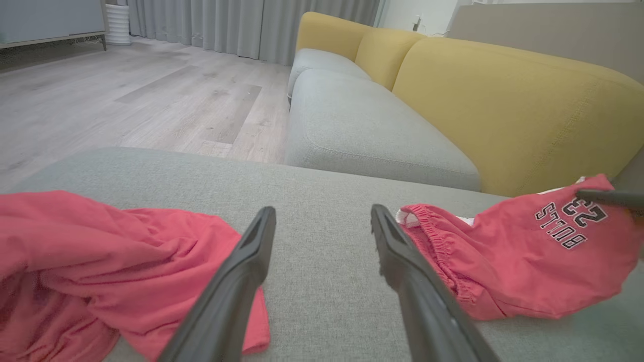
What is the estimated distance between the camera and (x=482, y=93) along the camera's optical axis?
0.831 metres

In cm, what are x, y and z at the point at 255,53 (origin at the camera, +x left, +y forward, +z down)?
(88.9, 329.9, -186.7)

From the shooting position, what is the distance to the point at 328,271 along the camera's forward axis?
0.250 meters

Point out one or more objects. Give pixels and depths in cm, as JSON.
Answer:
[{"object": "shorts", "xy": [528, 251], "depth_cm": 29.1}, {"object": "wooden floor", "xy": [126, 91], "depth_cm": 149.3}]

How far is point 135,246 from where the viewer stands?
16.2 cm

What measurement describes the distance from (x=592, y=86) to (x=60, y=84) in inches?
93.70

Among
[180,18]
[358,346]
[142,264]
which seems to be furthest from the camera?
[180,18]

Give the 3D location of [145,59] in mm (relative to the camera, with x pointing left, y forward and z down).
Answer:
(1604, 2177, -1202)

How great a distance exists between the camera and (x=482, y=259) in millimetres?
248

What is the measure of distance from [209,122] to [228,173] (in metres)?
1.159

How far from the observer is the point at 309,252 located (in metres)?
0.266

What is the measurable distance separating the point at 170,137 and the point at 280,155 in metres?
0.522

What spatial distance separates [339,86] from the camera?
1.124 metres

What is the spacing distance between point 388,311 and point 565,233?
9.41 inches

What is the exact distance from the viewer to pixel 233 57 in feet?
10.183

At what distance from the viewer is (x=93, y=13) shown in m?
1.937

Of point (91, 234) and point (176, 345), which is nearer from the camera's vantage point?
point (176, 345)

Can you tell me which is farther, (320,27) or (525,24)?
(320,27)
